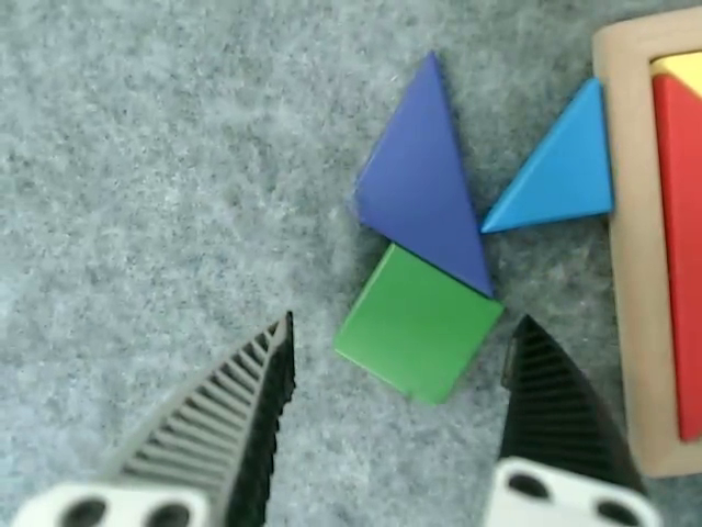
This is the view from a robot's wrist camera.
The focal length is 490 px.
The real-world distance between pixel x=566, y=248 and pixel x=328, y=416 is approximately 3.4 inches.
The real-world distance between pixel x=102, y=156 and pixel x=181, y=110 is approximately 1.1 inches.
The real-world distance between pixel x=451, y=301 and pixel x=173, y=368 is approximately 3.5 inches.
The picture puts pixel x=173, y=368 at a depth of 6.1 inches.
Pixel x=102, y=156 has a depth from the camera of 5.8 inches.
